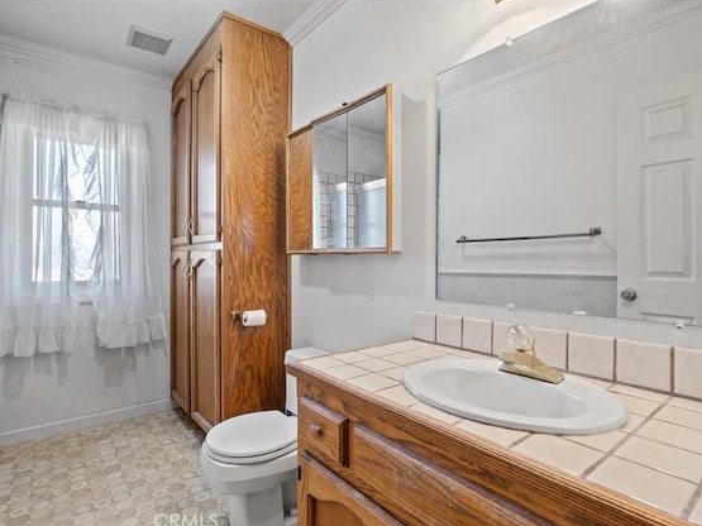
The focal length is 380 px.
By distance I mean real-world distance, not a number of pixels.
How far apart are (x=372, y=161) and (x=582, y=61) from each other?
0.77 m

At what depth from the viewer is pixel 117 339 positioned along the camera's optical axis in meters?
2.46

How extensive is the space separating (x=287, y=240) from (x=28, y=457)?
193cm

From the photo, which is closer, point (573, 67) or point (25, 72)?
point (573, 67)

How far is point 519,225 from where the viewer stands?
1177 mm

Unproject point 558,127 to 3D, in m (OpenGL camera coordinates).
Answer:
(0.58, 0.38, -1.08)

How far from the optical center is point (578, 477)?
0.53m

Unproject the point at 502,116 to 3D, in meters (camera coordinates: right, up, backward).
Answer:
(0.48, 0.46, -1.22)

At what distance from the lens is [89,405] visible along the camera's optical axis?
2506 mm

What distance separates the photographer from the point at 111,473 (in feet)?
6.44

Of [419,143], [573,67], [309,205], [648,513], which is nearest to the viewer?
[648,513]

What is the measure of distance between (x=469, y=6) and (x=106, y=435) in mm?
2968

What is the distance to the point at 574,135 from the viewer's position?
1.05 m

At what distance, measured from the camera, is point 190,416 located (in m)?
2.46

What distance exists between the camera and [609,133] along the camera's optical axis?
980mm

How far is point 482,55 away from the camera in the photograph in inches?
49.4

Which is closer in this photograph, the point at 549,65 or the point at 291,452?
the point at 549,65

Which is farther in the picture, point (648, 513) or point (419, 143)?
point (419, 143)

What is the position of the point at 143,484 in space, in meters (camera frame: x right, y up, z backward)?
(-1.03, -1.10, -1.87)

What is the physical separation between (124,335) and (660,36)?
2.90m

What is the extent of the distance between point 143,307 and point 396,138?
207 cm

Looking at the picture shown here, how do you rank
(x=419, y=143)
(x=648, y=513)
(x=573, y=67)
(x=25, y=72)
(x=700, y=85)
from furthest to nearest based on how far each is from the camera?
(x=25, y=72), (x=419, y=143), (x=573, y=67), (x=700, y=85), (x=648, y=513)

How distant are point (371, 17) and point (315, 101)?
0.50 meters
